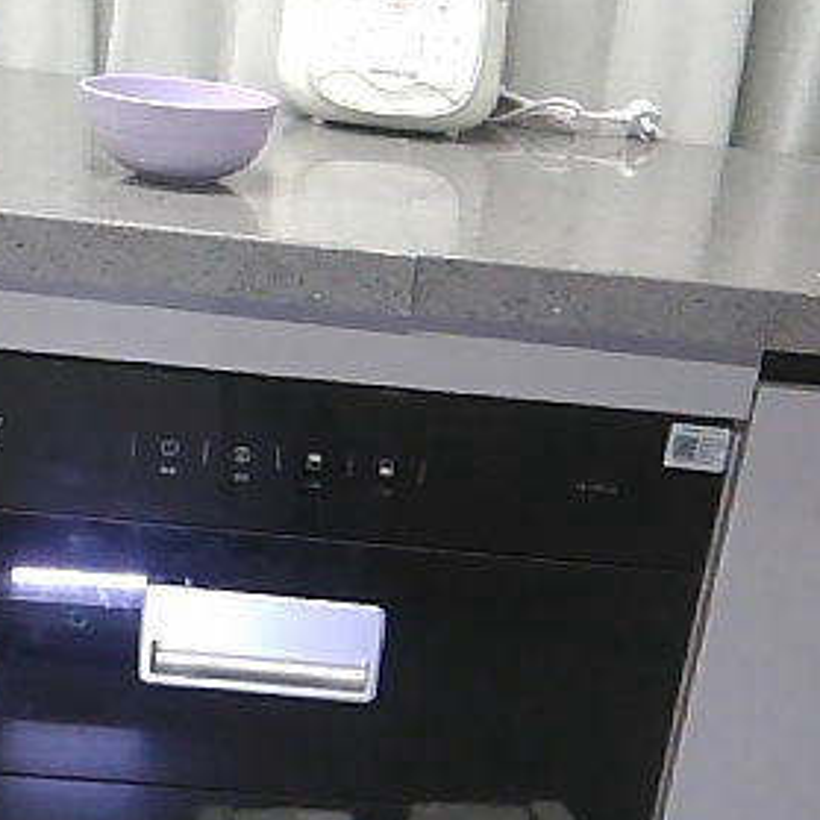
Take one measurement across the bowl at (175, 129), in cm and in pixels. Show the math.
Physical size ~ 11.7 cm
Opposite edges: (91, 122), (267, 138)
Apparent size = sqrt((267 - 91)**2 + (138 - 122)**2) = 177 px
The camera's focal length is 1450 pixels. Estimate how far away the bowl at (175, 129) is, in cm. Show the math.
Depth = focal length * physical size / apparent size = 1450 * 11.7 / 177 = 95.8 cm
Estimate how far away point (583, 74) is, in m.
1.47
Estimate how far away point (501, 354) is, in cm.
92.7
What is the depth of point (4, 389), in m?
0.93
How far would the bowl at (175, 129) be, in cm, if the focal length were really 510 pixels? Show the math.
Depth = focal length * physical size / apparent size = 510 * 11.7 / 177 = 33.7 cm
